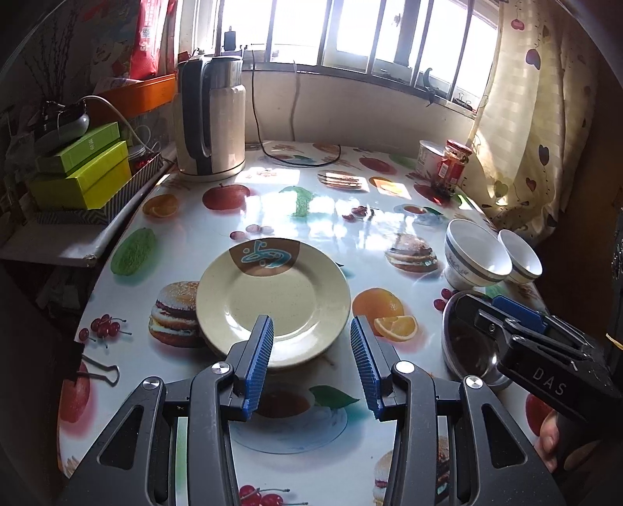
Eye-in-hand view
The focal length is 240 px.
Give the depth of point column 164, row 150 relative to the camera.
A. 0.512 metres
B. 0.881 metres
A. 0.512 metres
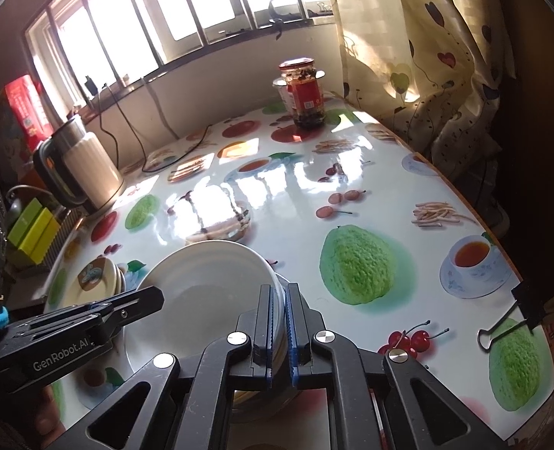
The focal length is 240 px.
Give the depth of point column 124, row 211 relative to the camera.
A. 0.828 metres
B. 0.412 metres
B. 0.412 metres
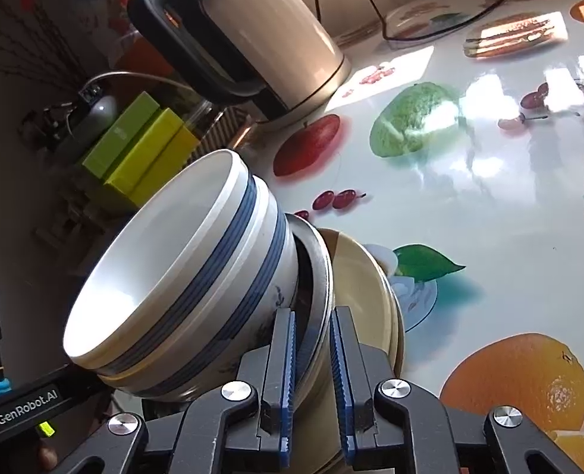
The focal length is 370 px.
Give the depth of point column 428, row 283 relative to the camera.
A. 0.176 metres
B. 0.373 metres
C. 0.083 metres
A. 0.176 metres
